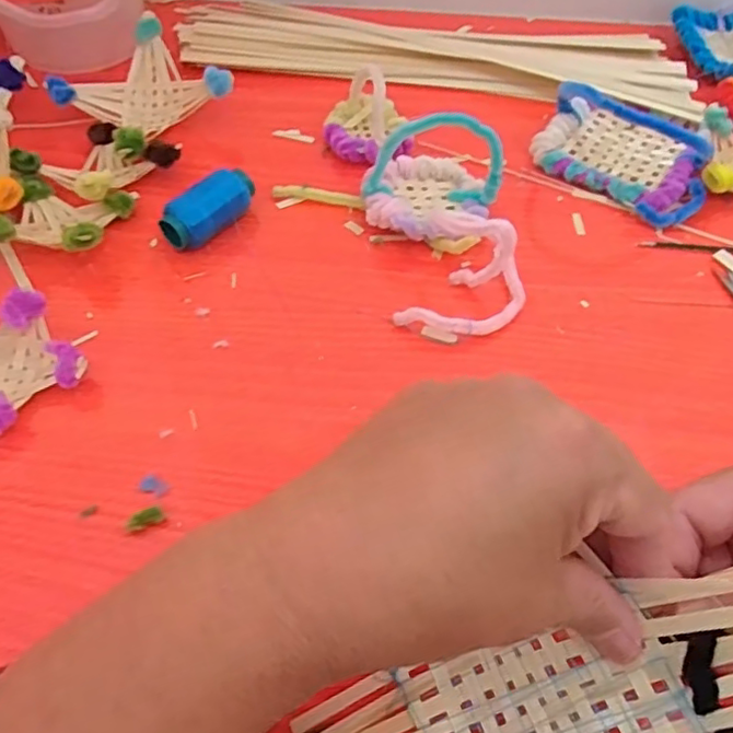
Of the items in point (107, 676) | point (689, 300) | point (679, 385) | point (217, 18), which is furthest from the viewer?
point (217, 18)

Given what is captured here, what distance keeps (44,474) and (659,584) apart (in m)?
0.240

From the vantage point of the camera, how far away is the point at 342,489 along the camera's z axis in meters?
0.166

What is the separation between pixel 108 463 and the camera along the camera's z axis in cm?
28.1

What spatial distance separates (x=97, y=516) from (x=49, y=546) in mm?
20

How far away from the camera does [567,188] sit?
1.281 feet

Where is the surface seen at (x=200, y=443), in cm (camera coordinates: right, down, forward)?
(-7.3, 3.4, 28.7)

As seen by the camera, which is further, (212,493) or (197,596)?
(212,493)

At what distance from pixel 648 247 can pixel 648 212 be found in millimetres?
21

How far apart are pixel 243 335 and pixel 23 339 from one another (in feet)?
0.340

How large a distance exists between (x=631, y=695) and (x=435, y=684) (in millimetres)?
63

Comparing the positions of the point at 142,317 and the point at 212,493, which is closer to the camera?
the point at 212,493

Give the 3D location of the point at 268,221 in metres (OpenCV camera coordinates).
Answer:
(-0.056, -0.083, 0.370)

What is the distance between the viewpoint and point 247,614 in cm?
14.9

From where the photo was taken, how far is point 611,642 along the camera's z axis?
20.3 cm

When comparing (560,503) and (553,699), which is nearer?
(560,503)

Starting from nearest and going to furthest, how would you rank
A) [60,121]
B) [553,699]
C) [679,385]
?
[553,699], [679,385], [60,121]

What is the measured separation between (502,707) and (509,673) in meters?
0.011

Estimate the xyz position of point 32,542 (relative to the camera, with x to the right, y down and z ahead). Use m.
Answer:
(-0.133, 0.070, 0.259)

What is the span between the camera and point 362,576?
0.151 meters

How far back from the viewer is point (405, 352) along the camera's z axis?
0.314m

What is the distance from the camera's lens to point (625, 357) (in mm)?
323

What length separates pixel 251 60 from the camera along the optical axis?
453 mm
